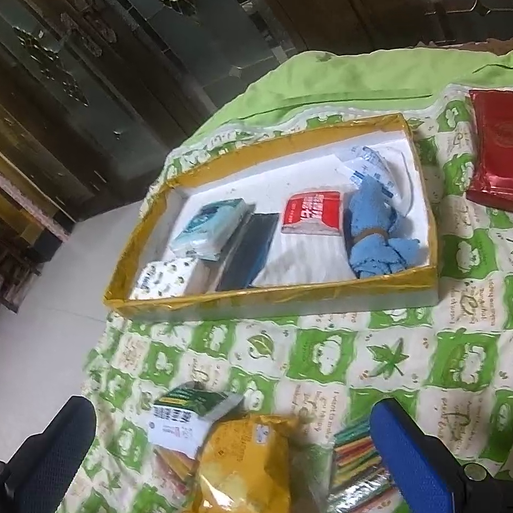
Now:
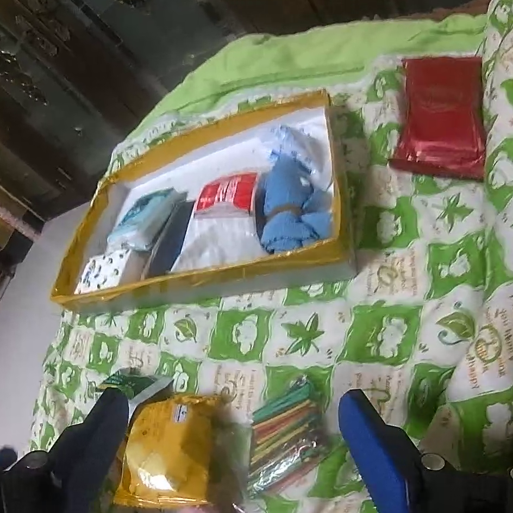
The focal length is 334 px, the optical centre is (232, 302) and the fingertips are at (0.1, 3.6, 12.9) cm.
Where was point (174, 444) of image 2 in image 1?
[257, 466]
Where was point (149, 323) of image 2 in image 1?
[217, 336]
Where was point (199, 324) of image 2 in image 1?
[276, 341]
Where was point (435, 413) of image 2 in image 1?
out of view
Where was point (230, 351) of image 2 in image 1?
[309, 371]
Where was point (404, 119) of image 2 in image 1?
[477, 151]
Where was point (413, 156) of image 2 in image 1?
[488, 189]
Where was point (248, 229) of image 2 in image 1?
[338, 249]
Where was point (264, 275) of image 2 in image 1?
[347, 296]
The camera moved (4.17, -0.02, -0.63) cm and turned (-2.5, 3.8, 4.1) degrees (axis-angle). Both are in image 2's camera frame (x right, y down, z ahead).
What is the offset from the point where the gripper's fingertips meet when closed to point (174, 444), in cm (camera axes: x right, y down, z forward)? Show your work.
In image 1: (257, 466)
Lens distortion: too large to triangulate
Estimated depth: about 17.7 cm
Right of the camera: about -3.3 cm
Down from the camera: about 8.2 cm
Offset = (right, down, depth) - fingertips = (-3.3, 8.2, 17.7) - (0.1, 3.6, 12.9) = (-3.4, 4.6, 4.8) cm
Between the fingers? no
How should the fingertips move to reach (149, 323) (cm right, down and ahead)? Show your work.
In image 1: (217, 336)
Lens distortion: small
Corrected for the turn = (217, 336) rotated by (2.5, -3.8, -4.1) degrees = (197, 323)
Parallax in x = 197 - 149 = 48 px
Pixels from centre = 197 - 232 = -35 px
Depth = (focal length * move right - pixels from centre * move ahead) / parallax = (334 * 4.17 - (-35) * (-0.63)) / 48 = (1392.78 - 22.05) / 48 = 1370.73 / 48 = 28.6 cm
Right of the camera: about -7.3 cm
Down from the camera: about 1.8 cm
Offset = (right, down, depth) - fingertips = (-7.3, 1.8, 28.6) - (0.1, 3.6, 12.9) = (-7.4, -1.8, 15.7) cm
Between the fingers? no
